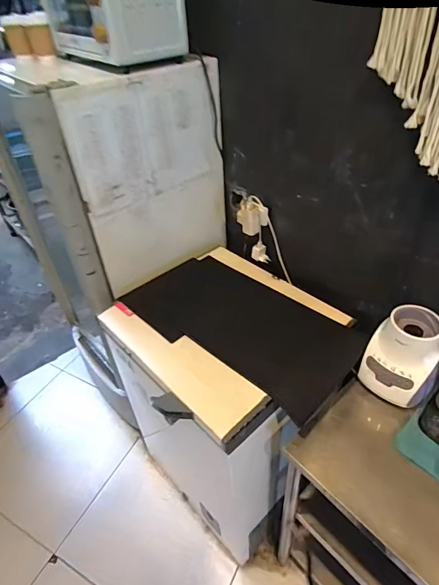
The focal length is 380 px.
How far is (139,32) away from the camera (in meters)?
0.89

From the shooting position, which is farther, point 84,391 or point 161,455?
point 84,391

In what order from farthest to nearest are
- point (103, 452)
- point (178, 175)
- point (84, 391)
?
point (84, 391)
point (103, 452)
point (178, 175)

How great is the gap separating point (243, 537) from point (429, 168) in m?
1.32

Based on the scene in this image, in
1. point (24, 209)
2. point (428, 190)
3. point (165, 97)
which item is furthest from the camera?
point (24, 209)

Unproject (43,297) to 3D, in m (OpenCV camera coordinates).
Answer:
(-1.121, 0.027, 2.450)

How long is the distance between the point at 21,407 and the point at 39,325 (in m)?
0.59

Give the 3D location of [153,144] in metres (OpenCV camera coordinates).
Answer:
(-0.184, -0.417, 1.052)

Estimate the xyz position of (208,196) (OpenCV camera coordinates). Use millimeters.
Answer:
(-35, -323, 1252)

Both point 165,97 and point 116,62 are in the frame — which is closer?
point 116,62

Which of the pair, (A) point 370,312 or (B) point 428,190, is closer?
(B) point 428,190

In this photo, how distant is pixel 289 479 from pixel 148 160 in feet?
3.05

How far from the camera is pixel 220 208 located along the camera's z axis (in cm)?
132.7

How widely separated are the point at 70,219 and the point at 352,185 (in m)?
0.74

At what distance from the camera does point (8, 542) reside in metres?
1.60

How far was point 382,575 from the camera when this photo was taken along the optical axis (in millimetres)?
929

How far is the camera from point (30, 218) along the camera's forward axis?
1576 mm

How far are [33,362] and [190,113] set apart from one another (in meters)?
1.80

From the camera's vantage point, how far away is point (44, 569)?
4.562ft

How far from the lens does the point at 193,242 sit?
1285 mm

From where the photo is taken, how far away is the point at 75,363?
2070 mm

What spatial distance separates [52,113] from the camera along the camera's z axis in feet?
2.79

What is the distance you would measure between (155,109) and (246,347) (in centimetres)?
77.2
